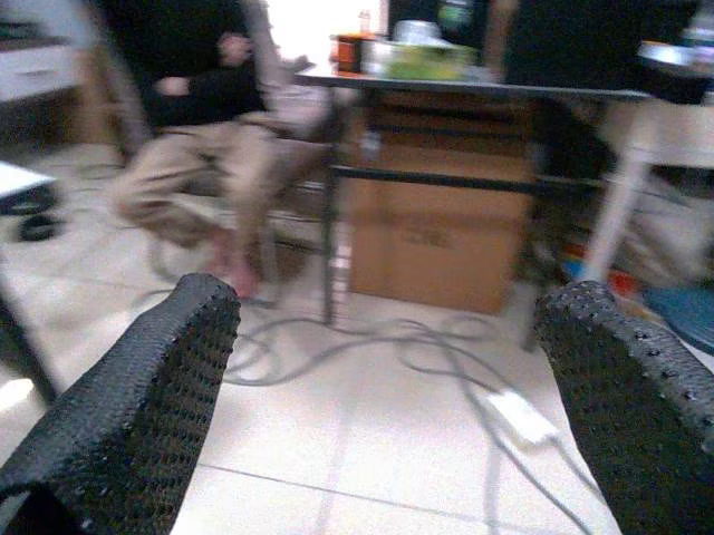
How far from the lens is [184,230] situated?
4.075ft

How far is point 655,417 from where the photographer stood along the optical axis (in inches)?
2.62

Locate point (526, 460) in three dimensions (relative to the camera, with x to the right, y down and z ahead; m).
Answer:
(0.358, 0.415, 0.940)

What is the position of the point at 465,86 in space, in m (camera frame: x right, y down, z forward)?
(0.233, -0.374, 0.947)

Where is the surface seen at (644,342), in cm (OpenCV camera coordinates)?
(4.5, 1.2, 7.0)

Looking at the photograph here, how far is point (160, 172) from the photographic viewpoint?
1174 mm

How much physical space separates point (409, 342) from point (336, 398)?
27.4 cm

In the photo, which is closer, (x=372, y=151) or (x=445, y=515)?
(x=445, y=515)

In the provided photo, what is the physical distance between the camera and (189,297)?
0.09m

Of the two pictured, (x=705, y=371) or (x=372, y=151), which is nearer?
(x=705, y=371)

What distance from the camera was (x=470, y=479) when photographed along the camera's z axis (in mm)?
907

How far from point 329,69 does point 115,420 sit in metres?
1.05

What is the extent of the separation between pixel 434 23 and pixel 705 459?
121.5 cm

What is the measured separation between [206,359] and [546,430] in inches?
40.99

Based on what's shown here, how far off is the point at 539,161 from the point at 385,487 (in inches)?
30.69

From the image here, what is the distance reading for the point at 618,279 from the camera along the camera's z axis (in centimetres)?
120.6

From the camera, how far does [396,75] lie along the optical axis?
964 millimetres

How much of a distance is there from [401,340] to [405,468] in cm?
37.4

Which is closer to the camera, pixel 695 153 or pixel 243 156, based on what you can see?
pixel 695 153

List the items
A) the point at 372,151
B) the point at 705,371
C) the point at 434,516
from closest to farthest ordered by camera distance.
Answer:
1. the point at 705,371
2. the point at 434,516
3. the point at 372,151

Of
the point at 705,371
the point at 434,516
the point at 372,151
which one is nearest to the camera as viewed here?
the point at 705,371

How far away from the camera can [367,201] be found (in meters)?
1.25

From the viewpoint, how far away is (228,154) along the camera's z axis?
1184 mm
